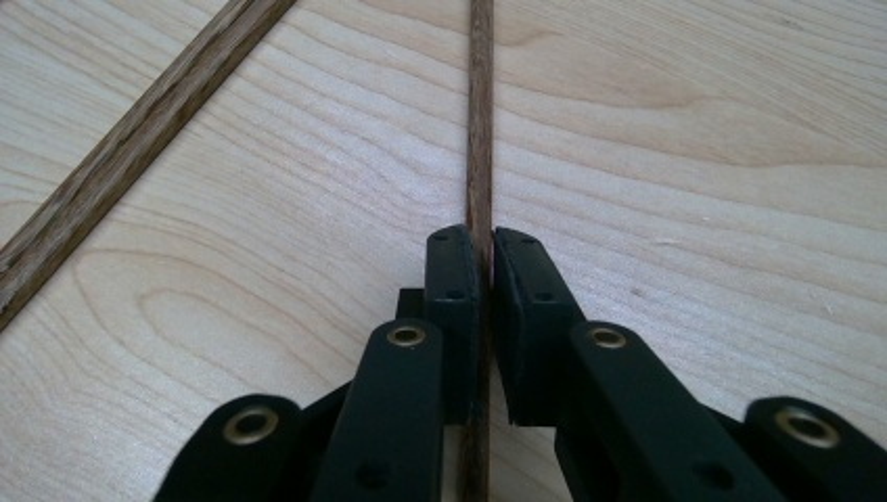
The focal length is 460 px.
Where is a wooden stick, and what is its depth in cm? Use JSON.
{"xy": [76, 208], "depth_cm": 11.6}
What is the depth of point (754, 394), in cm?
10.6
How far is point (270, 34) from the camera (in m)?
0.143
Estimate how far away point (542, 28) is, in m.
0.147
